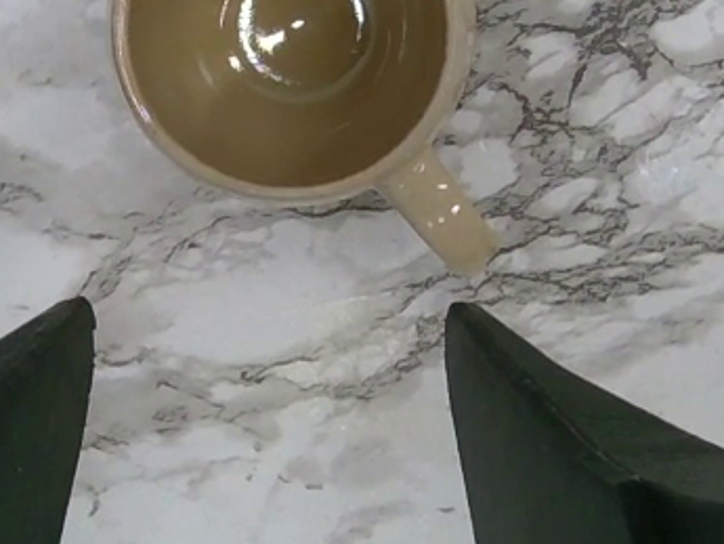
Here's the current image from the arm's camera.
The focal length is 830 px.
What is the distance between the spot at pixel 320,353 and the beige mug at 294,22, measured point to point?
around 0.125 m

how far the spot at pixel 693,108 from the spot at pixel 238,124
around 0.161 m

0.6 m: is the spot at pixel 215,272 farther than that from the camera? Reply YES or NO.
NO

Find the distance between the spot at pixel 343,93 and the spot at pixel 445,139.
around 0.043 m

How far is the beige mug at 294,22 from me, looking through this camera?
around 0.274 m

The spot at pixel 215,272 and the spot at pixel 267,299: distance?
around 0.022 m

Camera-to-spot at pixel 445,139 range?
around 0.296 m

